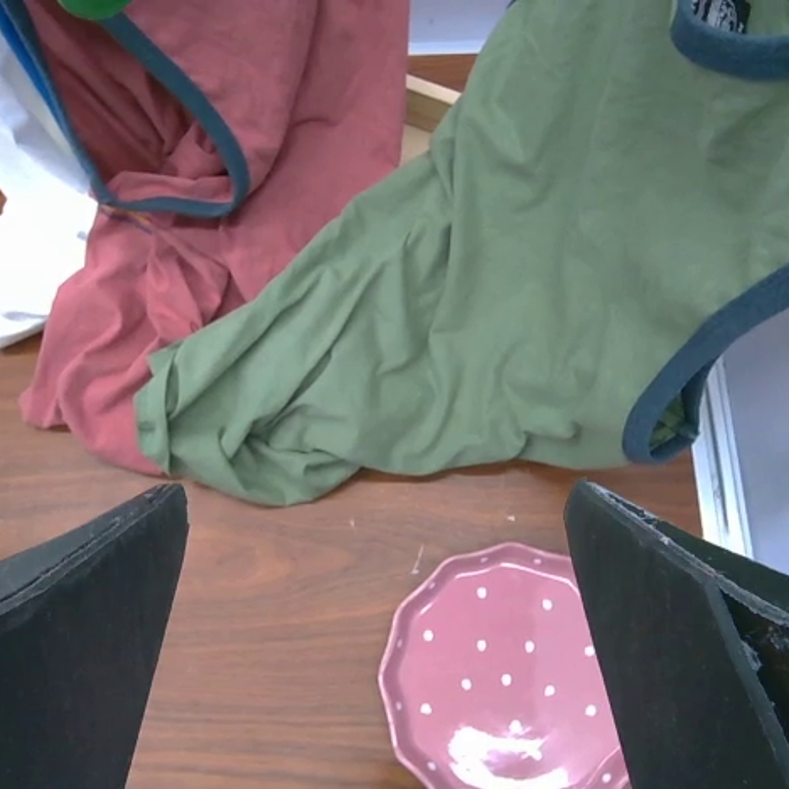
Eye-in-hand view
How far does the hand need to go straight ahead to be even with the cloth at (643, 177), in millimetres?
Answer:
around 262 mm
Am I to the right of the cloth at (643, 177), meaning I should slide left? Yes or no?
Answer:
no
